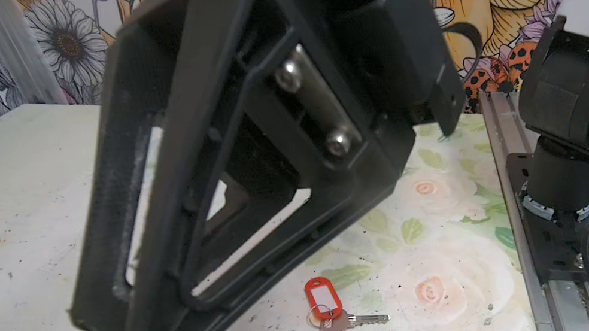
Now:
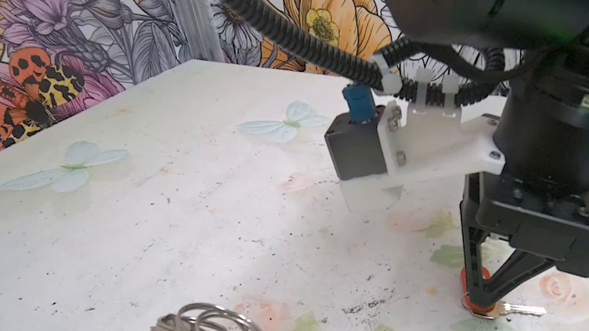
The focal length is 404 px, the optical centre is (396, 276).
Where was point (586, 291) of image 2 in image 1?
[456, 290]
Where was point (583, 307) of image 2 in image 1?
[455, 305]
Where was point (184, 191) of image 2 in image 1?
[29, 261]
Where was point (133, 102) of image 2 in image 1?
out of view
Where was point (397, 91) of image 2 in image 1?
moved
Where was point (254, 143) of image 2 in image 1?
hidden
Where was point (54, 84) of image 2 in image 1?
out of view
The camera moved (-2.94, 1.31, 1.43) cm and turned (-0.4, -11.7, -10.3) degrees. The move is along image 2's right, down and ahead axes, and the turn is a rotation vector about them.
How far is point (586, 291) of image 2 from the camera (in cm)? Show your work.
Match in image 1: (456, 290)
Lens distortion: small
Without the rotation = (456, 290) rotated by (0.4, 11.7, 10.3) degrees = (540, 307)
Parallax in x = 540 − 586 = -46 px
Pixels from centre = 540 − 396 = 144 px
Depth = (focal length × move right − pixels from centre × move ahead) / parallax = (404 × (-2.94) − 144 × 1.43) / (-46) = (-1187.76 − 205.92) / (-46) = -1393.68 / (-46) = 30.3 cm
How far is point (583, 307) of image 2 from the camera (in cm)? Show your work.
Match in image 1: (455, 305)
Lens distortion: small
Without the rotation = (455, 305) rotated by (0.4, 11.7, 10.3) degrees = (536, 322)
Parallax in x = 536 − 583 = -47 px
Pixels from centre = 536 − 396 = 140 px
Depth = (focal length × move right − pixels from centre × move ahead) / parallax = (404 × (-2.94) − 140 × 1.43) / (-47) = (-1187.76 − 200.2) / (-47) = -1387.96 / (-47) = 29.5 cm
